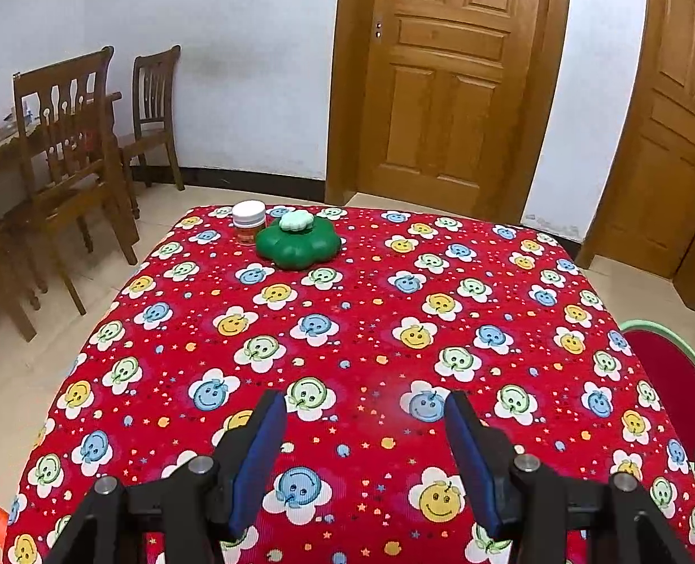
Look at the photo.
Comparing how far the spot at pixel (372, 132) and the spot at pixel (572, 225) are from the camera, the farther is the spot at pixel (372, 132).
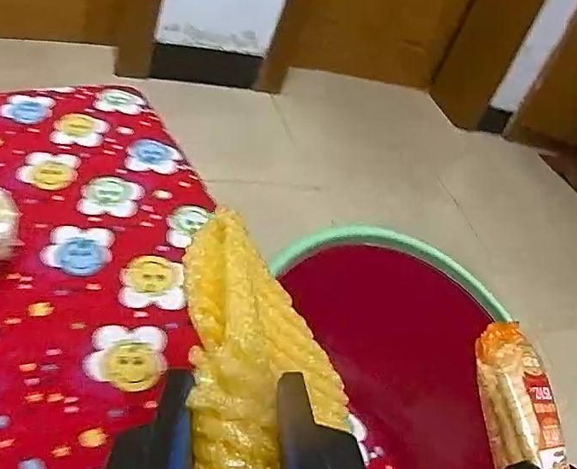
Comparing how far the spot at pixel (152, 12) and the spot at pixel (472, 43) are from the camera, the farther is the spot at pixel (472, 43).
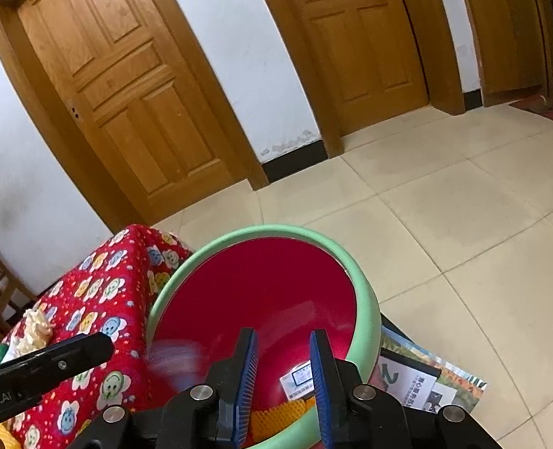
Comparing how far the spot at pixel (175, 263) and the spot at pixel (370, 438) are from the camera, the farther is the spot at pixel (175, 263).
